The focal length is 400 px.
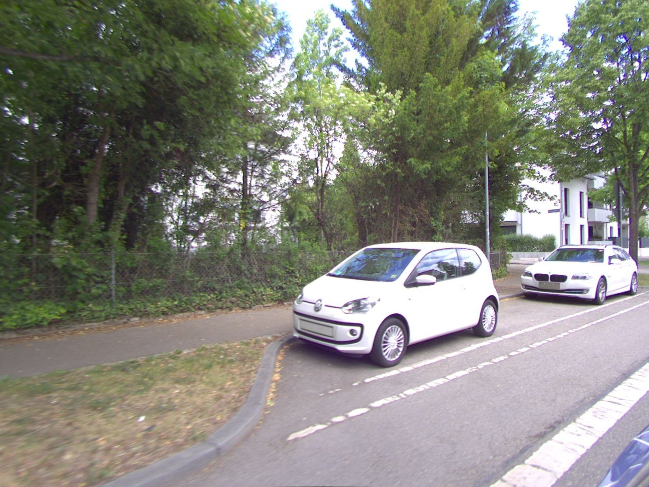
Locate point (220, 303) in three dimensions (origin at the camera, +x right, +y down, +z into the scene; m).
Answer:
(-1.96, 1.09, 7.60)

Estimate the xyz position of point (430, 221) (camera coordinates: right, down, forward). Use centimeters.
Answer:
(314, -63, 1200)

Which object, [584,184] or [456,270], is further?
[584,184]

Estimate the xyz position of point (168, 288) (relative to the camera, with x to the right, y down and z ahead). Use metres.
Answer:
(-2.92, 0.81, 7.56)

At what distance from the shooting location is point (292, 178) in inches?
429

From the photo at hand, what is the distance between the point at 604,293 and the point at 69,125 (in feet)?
40.6

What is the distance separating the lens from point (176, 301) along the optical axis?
7.12 metres

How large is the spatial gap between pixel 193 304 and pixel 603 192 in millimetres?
32540

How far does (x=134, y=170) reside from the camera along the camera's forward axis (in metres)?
6.93

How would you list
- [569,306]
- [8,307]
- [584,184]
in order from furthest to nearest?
[584,184]
[569,306]
[8,307]

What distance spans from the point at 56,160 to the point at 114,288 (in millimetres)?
2614

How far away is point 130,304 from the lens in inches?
263

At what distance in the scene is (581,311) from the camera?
28.0ft

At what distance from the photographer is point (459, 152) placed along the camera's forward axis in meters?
10.3

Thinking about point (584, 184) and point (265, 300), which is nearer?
point (265, 300)

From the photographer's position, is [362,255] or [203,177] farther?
[203,177]

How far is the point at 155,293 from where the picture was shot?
23.4ft

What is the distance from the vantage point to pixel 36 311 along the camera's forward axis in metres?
5.84

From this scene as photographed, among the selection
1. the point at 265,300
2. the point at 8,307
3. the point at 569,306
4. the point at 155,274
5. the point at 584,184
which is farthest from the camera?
the point at 584,184

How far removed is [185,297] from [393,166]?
5.70 meters

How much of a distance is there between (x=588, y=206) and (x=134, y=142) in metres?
39.4

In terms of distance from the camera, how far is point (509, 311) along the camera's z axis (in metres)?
8.60

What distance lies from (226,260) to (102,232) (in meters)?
2.21
